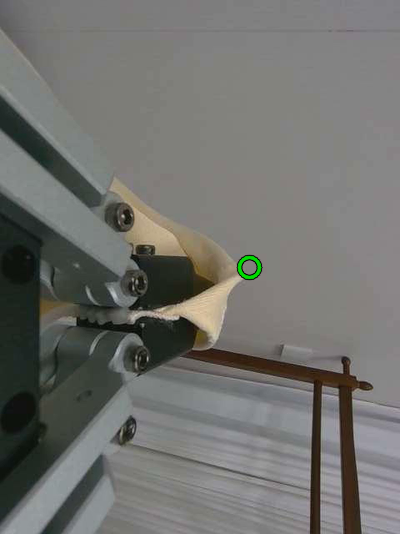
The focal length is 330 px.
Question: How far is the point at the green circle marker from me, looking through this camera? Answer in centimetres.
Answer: 77.8

